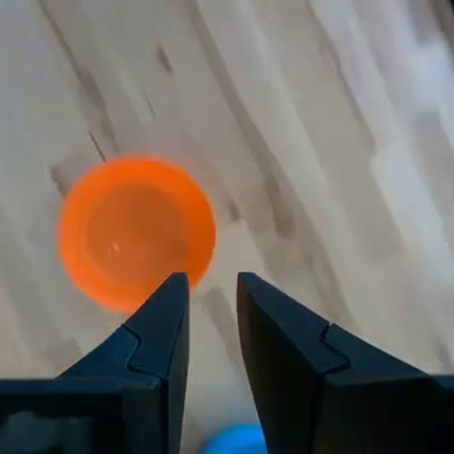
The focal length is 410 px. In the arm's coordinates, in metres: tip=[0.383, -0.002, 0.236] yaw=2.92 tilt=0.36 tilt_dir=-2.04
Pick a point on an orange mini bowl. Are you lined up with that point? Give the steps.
Orange mini bowl: pixel (136, 237)
Spot straight below the gripper: (170, 244)
Gap right in the image ≈ -0.028 m
Gap up in the image ≈ 0.006 m
Image right, in the arm's axes = (cos(yaw), sin(yaw)) = (cos(2.92), sin(2.92)) = (-0.976, 0.220)
Image up, in the arm's axes = (-sin(yaw), cos(yaw)) = (-0.220, -0.976)
Move = gap right × image right + gap up × image up = -0.028 × (-0.976, 0.220) + 0.006 × (-0.220, -0.976) = (0.026, -0.012) m
Target = tip + move = (0.383, -0.002) + (0.026, -0.012) = (0.409, -0.014) m
Distance to move = √(0.026² + (-0.012)²) = 0.029 m
Lined up (within 0.02 m)? 0.029 ≥ 0.02, so no
